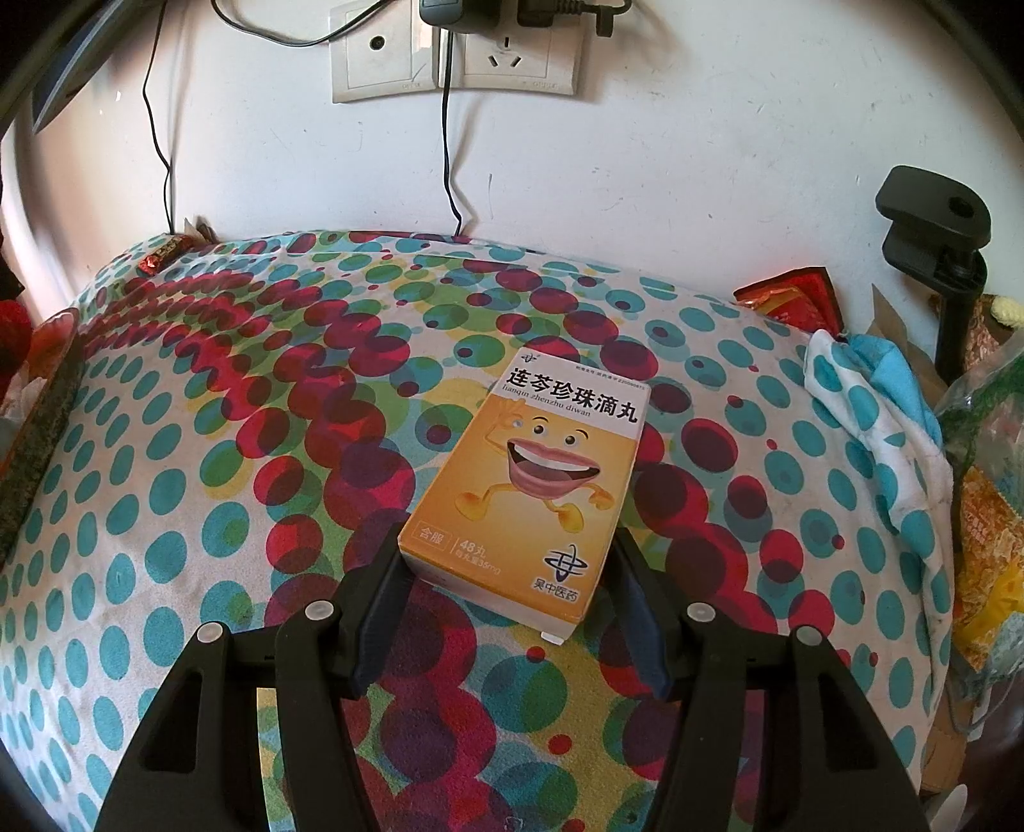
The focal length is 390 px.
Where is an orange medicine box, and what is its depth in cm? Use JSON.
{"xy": [513, 524], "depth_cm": 9.7}
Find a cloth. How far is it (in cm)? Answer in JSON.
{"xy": [275, 397], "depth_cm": 16.3}
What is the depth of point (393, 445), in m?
0.149
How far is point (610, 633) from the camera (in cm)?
10.7
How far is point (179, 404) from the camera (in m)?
0.157
